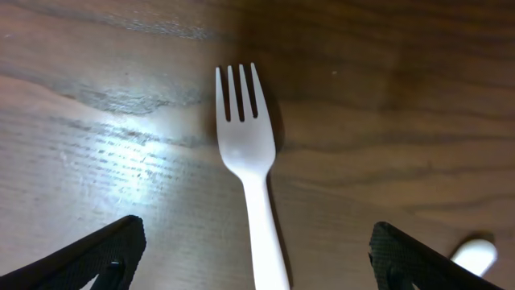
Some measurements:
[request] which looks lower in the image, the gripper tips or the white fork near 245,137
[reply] the gripper tips
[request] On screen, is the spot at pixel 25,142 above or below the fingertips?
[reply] above
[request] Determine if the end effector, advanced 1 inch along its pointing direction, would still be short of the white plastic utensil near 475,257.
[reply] yep
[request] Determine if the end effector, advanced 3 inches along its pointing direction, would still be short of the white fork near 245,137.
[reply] nope
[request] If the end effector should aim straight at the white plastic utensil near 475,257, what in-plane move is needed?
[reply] right by 5.4 inches, down by 2.4 inches
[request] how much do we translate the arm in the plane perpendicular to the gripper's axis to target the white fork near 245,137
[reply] left by 0.2 inches, up by 0.9 inches
